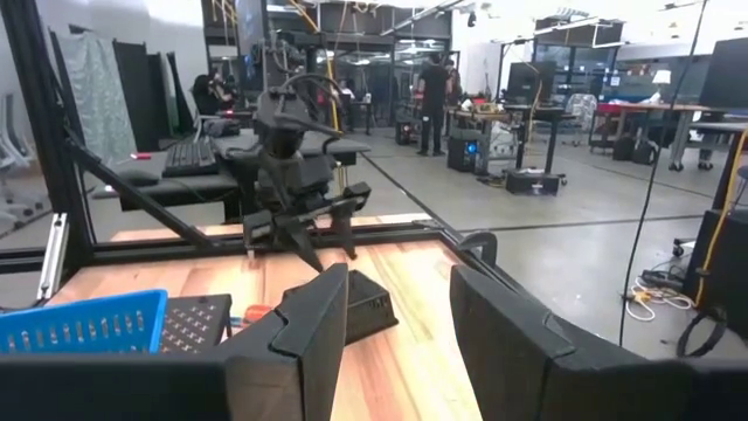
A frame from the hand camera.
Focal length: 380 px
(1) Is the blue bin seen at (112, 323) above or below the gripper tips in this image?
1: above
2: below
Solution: 2
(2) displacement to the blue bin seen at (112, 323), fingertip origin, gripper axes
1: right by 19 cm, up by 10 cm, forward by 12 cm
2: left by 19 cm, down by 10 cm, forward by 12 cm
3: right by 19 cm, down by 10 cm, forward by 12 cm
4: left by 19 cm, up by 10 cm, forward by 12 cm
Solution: 2
